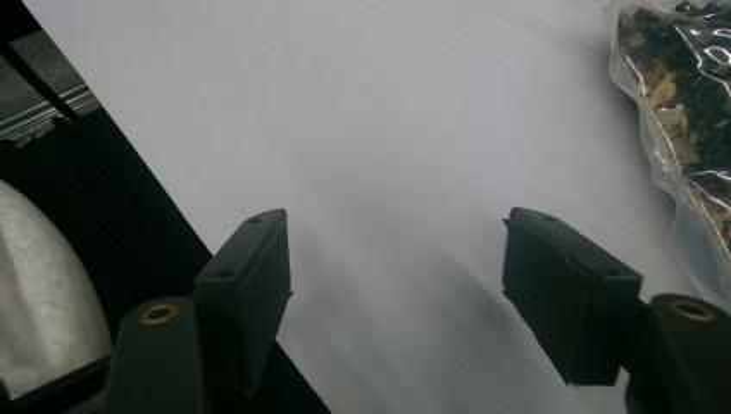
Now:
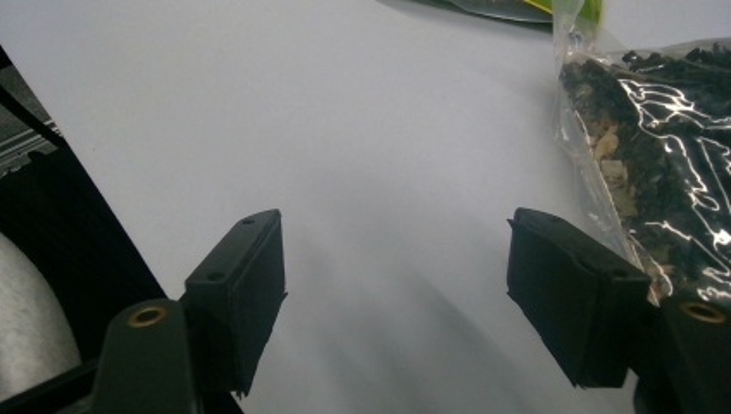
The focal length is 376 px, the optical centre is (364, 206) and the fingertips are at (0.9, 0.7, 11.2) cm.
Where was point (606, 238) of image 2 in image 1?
[672, 183]
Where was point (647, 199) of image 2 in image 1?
[711, 145]
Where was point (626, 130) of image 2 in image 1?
[686, 76]
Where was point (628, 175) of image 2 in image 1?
[687, 122]
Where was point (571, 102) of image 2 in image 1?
[622, 51]
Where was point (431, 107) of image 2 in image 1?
[469, 62]
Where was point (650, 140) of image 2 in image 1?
[714, 85]
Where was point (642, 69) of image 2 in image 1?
[700, 17]
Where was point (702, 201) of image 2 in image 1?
out of view
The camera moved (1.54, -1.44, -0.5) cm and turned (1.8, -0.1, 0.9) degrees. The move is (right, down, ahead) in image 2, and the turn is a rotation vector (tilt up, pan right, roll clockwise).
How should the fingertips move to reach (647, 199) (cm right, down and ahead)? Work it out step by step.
Match in image 1: (711, 145)
Lens distortion: small
Corrected for the turn = (711, 145) rotated by (-1.8, 0.1, -0.9) degrees = (710, 152)
Shift in x = 710 - 647 = 63 px
Pixels from centre = 710 - 364 = 346 px
Depth = (focal length * move right - pixels from centre * move ahead) / shift = (376 * 1.54 - 346 * (-0.5)) / 63 = (579.04 - (-173)) / 63 = 752.04 / 63 = 11.9 cm
Right of the camera = (x - centre x) * depth / focal length = (647 - 364) * 11.9 / 376 = 9.0 cm
Down from the camera = (y - centre y) * depth / focal length = (199 - 206) * 11.9 / 376 = -0.2 cm
Offset = (right, down, depth) - fingertips = (9.0, -0.2, 11.9) - (0.9, 0.7, 11.2) = (8.1, -0.9, 0.7) cm
Between the fingers? no
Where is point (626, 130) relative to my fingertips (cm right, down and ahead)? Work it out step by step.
Match in image 1: (686, 76)
Lens distortion: small
Corrected for the turn = (686, 76) rotated by (-1.8, 0.1, -0.9) degrees = (682, 84)
Shift in x = 682 - 626 = 56 px
Pixels from centre = 682 - 364 = 318 px
Depth = (focal length * move right - pixels from centre * move ahead) / shift = (376 * 1.54 - 318 * (-0.5)) / 56 = (579.04 - (-159)) / 56 = 738.04 / 56 = 13.2 cm
Right of the camera = (x - centre x) * depth / focal length = (626 - 364) * 13.2 / 376 = 9.2 cm
Down from the camera = (y - centre y) * depth / focal length = (130 - 206) * 13.2 / 376 = -2.7 cm
Offset = (right, down, depth) - fingertips = (9.2, -2.7, 13.2) - (0.9, 0.7, 11.2) = (8.3, -3.4, 2.0) cm
Between the fingers? no
